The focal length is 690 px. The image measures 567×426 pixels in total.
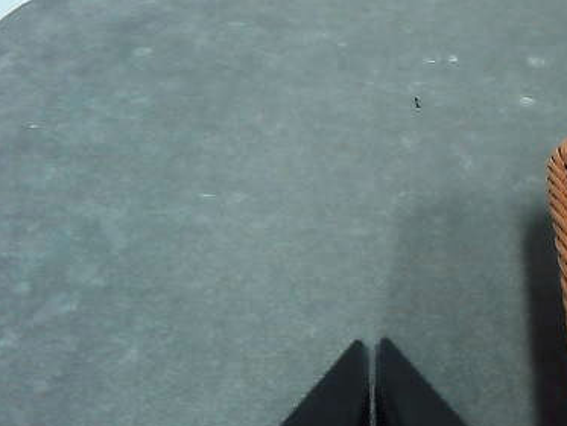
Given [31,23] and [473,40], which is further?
[31,23]

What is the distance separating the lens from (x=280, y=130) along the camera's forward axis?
17.69 inches

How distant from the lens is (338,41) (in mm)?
574

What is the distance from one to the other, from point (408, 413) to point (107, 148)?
367 millimetres

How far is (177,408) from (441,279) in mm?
132

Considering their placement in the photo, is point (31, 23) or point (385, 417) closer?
point (385, 417)

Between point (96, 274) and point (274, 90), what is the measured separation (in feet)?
0.697

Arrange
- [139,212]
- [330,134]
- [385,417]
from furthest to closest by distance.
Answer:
[330,134]
[139,212]
[385,417]

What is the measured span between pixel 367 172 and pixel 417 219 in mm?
55

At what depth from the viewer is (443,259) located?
33.5 cm

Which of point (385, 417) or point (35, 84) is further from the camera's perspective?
point (35, 84)

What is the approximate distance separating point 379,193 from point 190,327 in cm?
13.6

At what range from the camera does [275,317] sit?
0.309 meters

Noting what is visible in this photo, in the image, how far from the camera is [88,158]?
42.6 centimetres

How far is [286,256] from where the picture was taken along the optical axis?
34.4 cm

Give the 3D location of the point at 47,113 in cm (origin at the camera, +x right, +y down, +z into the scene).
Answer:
(-15.1, -6.5, 47.6)

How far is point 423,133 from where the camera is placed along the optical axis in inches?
17.38

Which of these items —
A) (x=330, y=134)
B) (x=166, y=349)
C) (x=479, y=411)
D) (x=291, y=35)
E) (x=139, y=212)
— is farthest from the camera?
(x=291, y=35)

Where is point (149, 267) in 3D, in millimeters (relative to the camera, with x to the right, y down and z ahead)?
(-62, 25, 341)

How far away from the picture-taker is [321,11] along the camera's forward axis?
2.104ft

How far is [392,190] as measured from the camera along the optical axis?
386 millimetres

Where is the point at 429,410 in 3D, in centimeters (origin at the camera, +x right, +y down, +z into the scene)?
(2.1, 2.8, 9.8)

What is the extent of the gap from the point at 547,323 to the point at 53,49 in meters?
0.442
